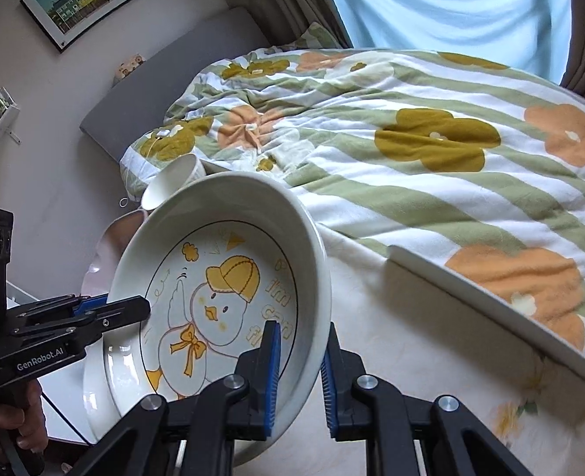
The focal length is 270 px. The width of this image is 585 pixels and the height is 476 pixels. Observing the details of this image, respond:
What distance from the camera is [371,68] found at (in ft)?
2.60

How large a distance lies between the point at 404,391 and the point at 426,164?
495mm

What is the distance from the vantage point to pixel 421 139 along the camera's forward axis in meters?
0.56

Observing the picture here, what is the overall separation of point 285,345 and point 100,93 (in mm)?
1511

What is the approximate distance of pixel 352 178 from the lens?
1.888ft

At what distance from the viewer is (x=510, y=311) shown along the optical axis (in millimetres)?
140

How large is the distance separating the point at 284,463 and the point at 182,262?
184 mm

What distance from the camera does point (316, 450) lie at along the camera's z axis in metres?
0.17

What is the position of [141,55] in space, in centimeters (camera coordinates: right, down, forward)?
(-76.8, -95.5, 97.7)

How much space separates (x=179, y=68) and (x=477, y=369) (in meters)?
1.55

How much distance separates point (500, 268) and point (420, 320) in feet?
0.96

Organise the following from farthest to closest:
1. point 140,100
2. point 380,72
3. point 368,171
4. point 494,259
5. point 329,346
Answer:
point 140,100
point 380,72
point 368,171
point 494,259
point 329,346

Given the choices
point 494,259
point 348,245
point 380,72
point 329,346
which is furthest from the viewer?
point 380,72

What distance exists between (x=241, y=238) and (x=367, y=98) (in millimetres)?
779

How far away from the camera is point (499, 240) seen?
1.219 ft

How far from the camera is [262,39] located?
4.494 feet

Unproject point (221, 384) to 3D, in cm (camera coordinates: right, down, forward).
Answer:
(-2.2, 4.5, 7.2)

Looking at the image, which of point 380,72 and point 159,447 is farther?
point 380,72

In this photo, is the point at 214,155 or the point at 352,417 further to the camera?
the point at 214,155

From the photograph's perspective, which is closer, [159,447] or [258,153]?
[159,447]

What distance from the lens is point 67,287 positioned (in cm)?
112.1

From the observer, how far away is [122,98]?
3.180 feet

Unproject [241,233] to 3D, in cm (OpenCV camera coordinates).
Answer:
(-3.2, -0.3, 16.6)
